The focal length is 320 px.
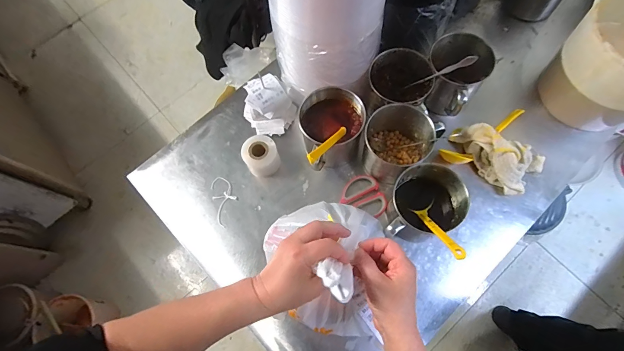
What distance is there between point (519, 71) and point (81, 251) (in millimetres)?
1675

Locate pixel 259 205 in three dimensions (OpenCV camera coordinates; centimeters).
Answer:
(-9.5, 5.6, 60.2)

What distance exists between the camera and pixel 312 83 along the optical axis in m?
0.56

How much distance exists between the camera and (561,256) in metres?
1.23

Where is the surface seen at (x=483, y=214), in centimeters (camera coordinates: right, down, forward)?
(31.0, 7.1, 56.8)

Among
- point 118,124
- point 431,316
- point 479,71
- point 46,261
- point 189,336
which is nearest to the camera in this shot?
point 189,336

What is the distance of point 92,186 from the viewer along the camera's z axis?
4.754 feet

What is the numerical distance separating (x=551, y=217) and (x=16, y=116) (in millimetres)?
2021

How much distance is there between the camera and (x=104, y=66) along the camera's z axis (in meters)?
1.68

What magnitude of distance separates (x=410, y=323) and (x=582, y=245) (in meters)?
1.36

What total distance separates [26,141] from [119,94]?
0.43m

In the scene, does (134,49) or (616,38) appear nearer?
(616,38)

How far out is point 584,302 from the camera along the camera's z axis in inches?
47.30

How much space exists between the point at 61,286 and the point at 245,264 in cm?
123.4

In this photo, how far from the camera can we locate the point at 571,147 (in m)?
0.60

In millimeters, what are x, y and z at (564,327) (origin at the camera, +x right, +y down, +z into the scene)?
(738, 443, 894)

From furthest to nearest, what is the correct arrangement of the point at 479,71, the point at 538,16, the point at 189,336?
1. the point at 538,16
2. the point at 479,71
3. the point at 189,336

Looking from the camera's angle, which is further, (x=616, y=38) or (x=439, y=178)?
(x=616, y=38)

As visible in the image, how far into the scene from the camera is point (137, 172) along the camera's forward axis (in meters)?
0.64

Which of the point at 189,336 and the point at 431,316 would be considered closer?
the point at 189,336

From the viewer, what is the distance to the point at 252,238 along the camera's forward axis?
1.916 feet

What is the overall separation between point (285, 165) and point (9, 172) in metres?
1.00

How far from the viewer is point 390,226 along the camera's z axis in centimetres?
48.9
